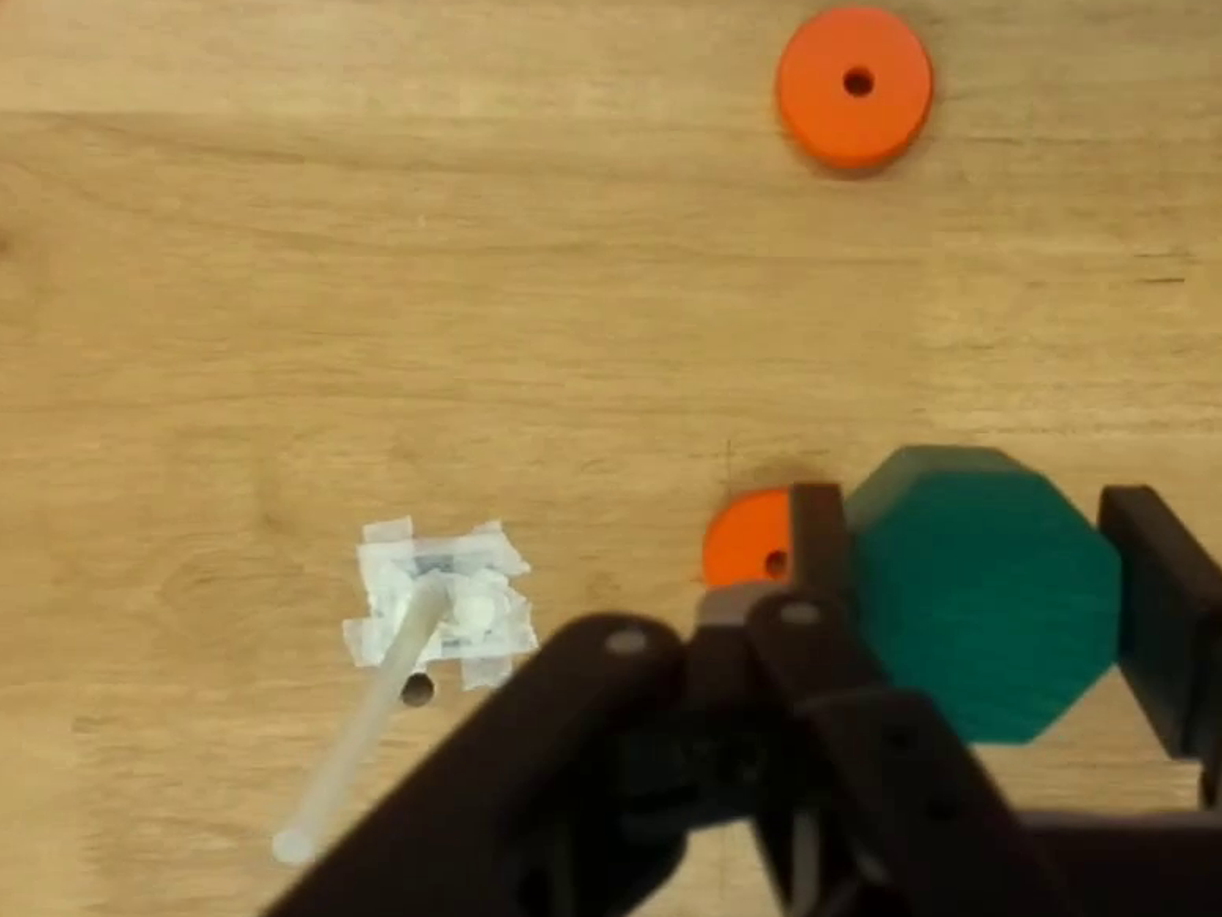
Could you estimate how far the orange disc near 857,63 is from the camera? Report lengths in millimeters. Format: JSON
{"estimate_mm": 272}

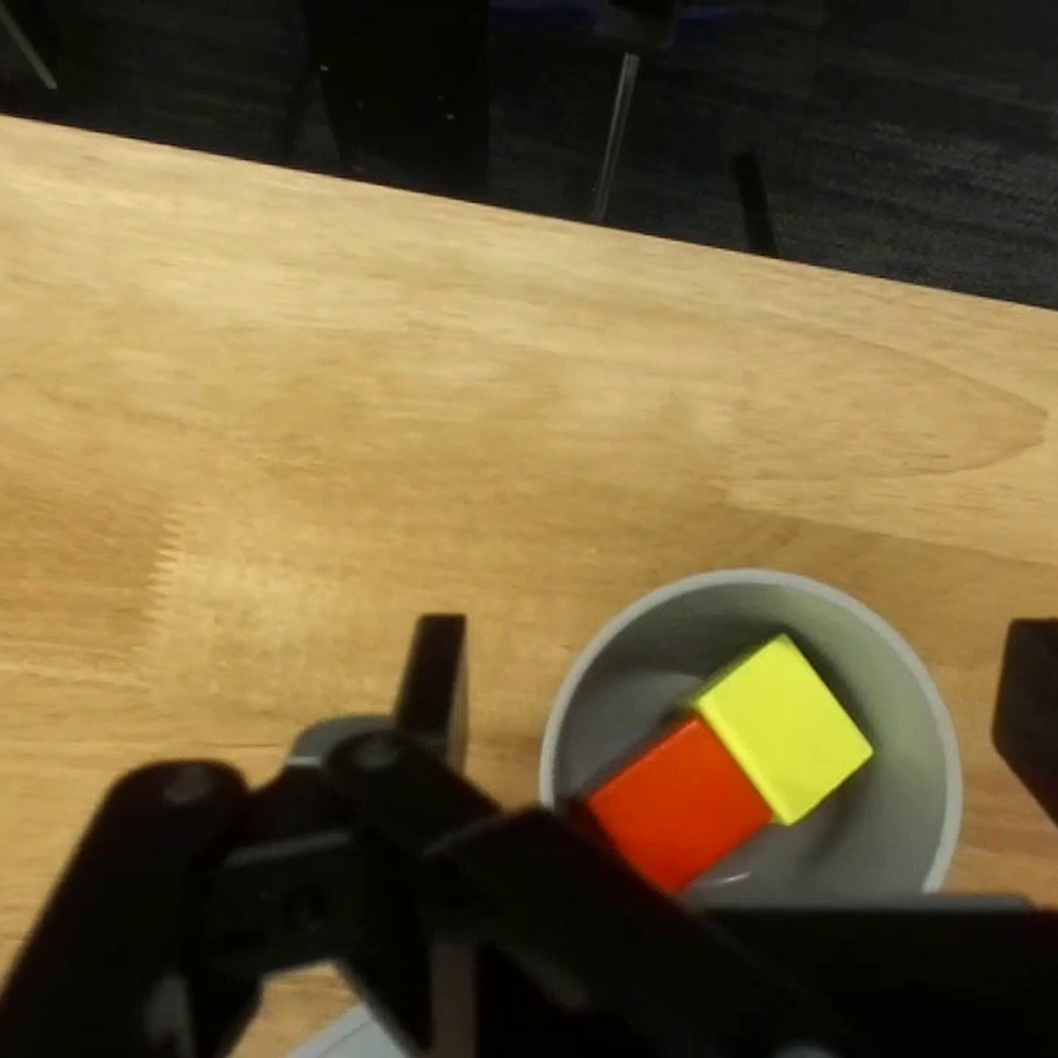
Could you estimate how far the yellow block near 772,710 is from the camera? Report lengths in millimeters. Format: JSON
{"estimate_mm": 239}

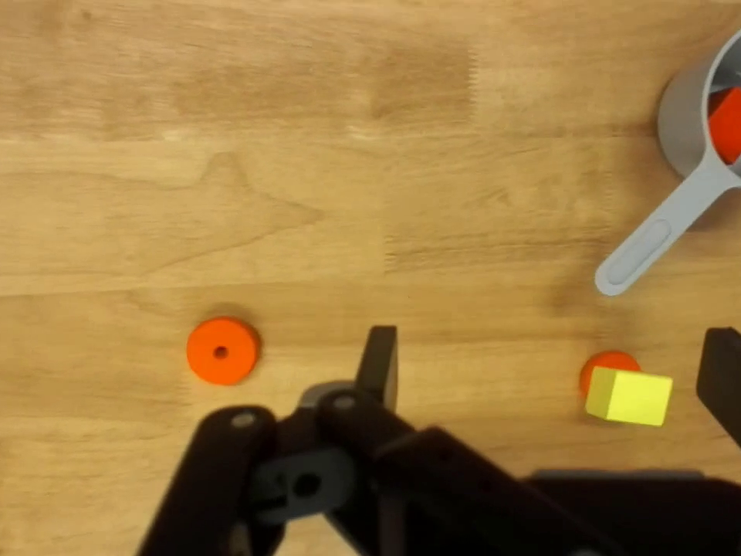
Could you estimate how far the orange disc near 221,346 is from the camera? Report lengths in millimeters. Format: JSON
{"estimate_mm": 303}

